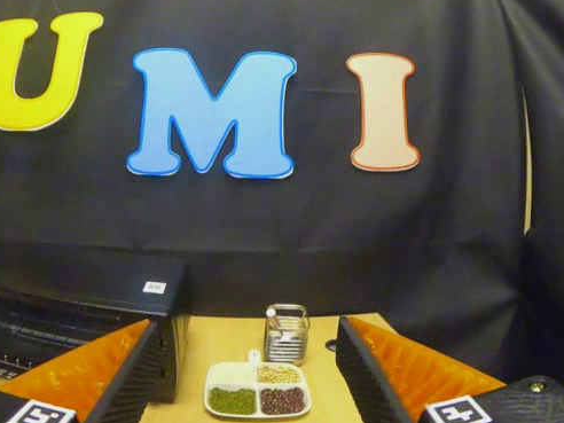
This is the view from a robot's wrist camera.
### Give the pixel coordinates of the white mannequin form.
no white mannequin form in view

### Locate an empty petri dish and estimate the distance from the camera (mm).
empty petri dish not found

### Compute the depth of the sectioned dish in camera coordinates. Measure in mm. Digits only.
494

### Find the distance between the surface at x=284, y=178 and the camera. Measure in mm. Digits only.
754

